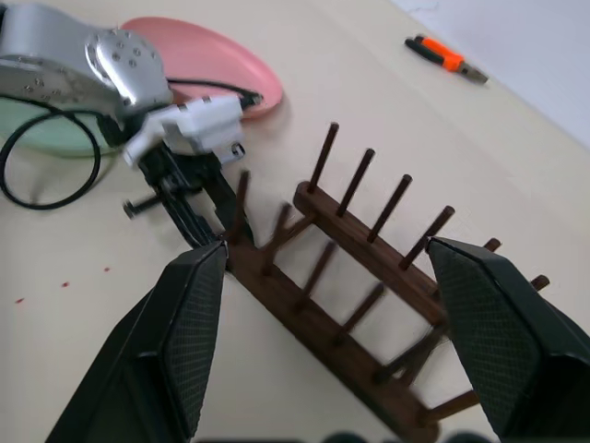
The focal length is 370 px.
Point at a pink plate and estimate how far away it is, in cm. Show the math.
Position in the image: (194, 51)
Opposite edges: (128, 21), (281, 100)
Size in pixels = sqrt((281 - 128)**2 + (100 - 21)**2) = 172 px
Actual size ~ 19.6 cm
Distance = focal length * actual size / size in pixels = 370 * 19.6 / 172 = 42.2 cm
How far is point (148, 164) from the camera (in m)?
0.271
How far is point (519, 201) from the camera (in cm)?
44.7
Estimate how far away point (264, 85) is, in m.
0.457
